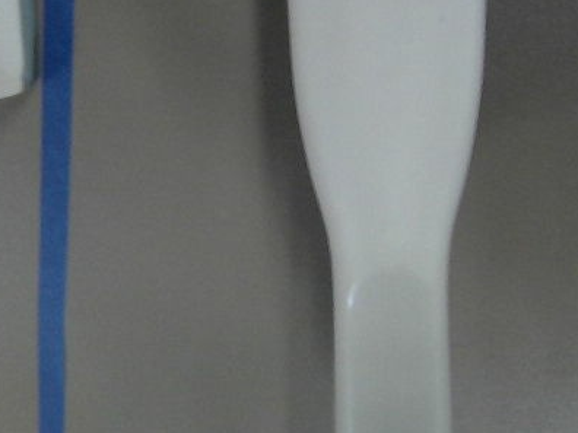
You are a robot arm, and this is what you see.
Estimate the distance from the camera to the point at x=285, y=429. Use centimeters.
22.3

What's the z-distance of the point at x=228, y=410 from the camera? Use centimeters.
22.7

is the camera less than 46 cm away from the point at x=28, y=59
yes

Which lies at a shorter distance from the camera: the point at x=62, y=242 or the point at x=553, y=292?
point at x=553, y=292

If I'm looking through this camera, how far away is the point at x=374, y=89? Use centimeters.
11.9

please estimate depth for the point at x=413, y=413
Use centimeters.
12.4

